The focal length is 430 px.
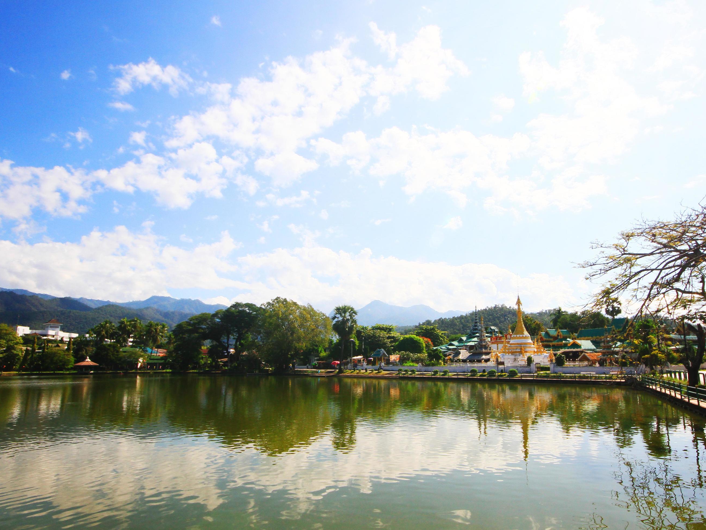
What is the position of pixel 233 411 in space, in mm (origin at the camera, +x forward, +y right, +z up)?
(21027, -5794, -7116)

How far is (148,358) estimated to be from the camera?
72551 mm

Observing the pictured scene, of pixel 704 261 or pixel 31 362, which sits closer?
pixel 704 261

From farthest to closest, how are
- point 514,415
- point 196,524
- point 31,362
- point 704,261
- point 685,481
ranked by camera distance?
1. point 31,362
2. point 514,415
3. point 704,261
4. point 685,481
5. point 196,524

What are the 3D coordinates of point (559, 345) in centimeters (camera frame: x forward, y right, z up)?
(6548, 3171, -1242)

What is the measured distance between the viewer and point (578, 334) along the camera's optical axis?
75.8 m

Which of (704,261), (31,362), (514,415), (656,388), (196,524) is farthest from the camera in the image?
(31,362)

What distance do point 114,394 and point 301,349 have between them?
92.5 ft

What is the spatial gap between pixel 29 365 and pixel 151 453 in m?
61.3

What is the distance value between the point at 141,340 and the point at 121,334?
16.5 feet

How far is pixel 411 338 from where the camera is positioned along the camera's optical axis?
7053cm

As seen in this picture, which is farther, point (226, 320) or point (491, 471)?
point (226, 320)

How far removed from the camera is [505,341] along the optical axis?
51822mm

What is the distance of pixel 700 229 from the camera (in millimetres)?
11382

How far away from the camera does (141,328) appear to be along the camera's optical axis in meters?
70.0

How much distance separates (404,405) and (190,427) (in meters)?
11.3

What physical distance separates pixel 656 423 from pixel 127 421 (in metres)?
21.3

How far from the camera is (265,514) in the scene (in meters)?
7.81

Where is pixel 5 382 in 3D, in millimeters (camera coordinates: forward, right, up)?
(41596, -33087, -11228)

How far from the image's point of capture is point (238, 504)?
8.33 metres

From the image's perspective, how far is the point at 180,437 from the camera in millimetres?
14693

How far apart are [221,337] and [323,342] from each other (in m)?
18.8

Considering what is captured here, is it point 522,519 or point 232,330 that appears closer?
point 522,519
